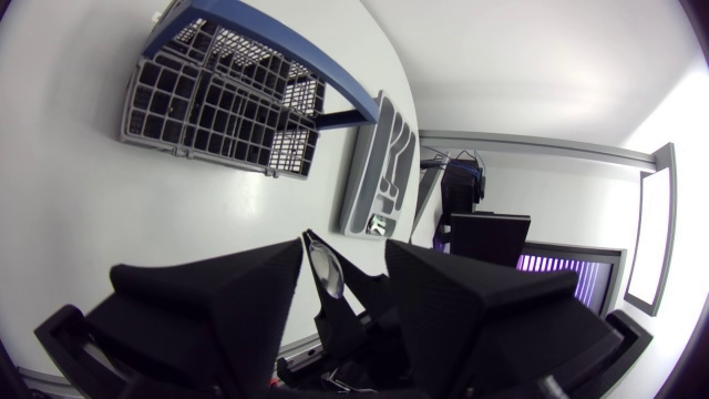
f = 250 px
the drawer organizer at (377, 166) range from camera ... 63.2 cm
true distance the drawer organizer at (377, 166) to the spot at (318, 228) ... 22.5 cm
3D dist the spot at (367, 143) to the spot at (554, 242) ... 211.4 cm
3D distance between the spot at (382, 222) and the spot at (299, 350) ... 42.9 cm
distance between the spot at (552, 192) and the spot at (334, 28) ... 221.4 cm
